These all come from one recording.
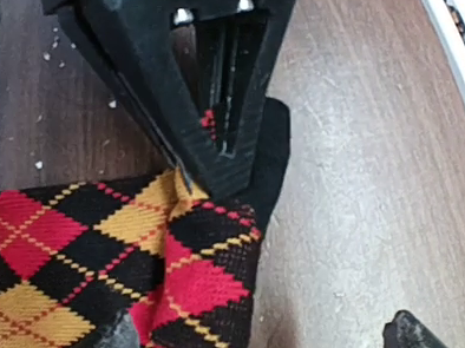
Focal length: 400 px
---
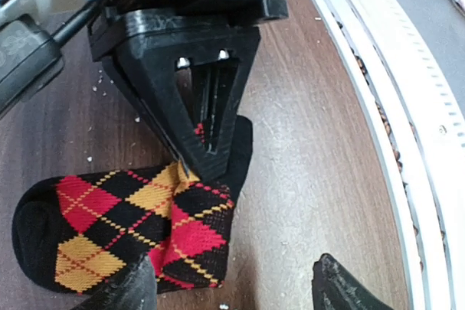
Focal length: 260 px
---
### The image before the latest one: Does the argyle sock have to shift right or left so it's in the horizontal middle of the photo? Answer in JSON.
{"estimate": "right"}

